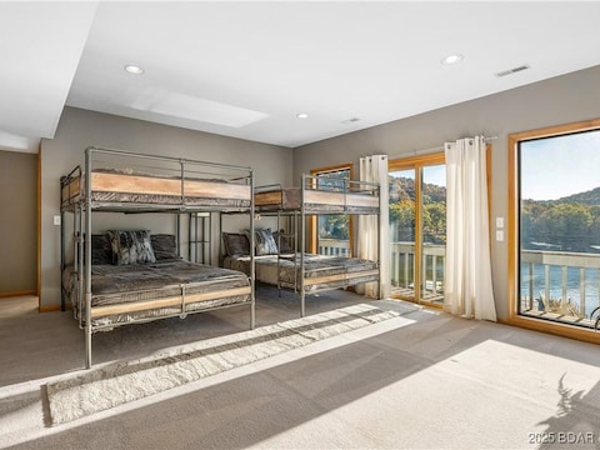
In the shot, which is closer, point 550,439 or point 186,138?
point 550,439

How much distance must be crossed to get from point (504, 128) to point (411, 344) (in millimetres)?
2669

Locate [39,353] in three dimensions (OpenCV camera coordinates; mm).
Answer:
(-2280, 1119, 2941)

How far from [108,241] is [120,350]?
6.42ft

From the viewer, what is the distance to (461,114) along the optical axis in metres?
4.52

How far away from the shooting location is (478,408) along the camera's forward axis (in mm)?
2314

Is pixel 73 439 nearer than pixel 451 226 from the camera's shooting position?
Yes

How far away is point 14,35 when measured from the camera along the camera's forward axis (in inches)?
79.4

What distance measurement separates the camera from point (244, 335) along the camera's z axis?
3542 mm

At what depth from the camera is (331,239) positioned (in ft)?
21.0

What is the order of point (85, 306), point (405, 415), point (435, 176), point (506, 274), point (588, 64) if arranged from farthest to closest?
point (435, 176)
point (506, 274)
point (588, 64)
point (85, 306)
point (405, 415)

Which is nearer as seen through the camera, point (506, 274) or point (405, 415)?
point (405, 415)

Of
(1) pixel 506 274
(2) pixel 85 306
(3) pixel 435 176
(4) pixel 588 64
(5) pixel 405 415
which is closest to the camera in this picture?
(5) pixel 405 415

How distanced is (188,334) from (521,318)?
11.9 ft

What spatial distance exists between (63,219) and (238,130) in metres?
2.82

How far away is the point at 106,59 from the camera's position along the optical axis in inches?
121

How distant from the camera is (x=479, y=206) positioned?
430cm

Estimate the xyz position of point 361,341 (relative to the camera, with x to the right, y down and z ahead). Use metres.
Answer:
(0.59, 1.13, 3.45)

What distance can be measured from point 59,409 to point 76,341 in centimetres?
132

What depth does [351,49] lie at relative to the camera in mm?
3067

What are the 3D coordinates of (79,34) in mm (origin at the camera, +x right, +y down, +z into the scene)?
(-1350, -1164, 2071)

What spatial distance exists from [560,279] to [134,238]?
199 inches

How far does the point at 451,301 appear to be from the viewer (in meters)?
4.51
